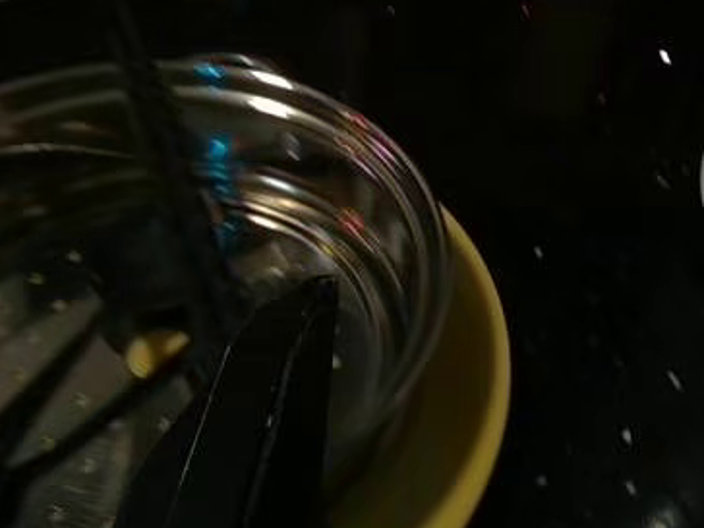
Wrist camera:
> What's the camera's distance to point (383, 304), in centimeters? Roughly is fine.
It's roughly 25 cm from the lens.
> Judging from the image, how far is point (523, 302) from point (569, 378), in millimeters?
Just about 34 mm.
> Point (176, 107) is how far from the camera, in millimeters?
That's 258 mm.
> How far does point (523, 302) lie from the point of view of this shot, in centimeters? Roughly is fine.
The camera is 28 cm from point (523, 302).
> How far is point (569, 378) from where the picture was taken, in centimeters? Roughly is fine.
Somewhere near 26 cm.
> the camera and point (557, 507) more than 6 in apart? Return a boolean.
true
